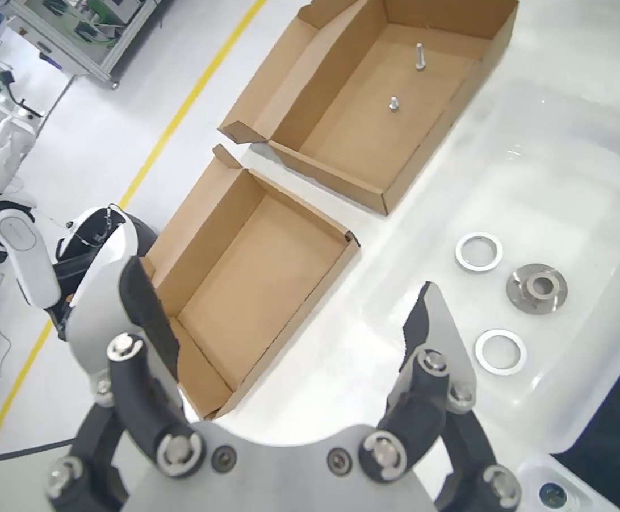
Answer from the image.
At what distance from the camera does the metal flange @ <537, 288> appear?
Looking through the camera, the metal flange @ <537, 288> is about 303 mm away.
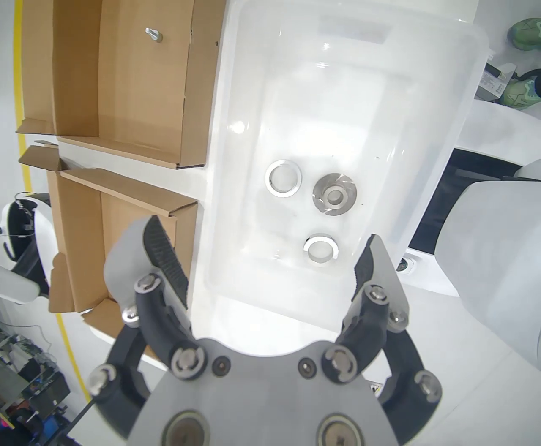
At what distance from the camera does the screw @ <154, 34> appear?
Looking through the camera, the screw @ <154, 34> is about 244 mm away.
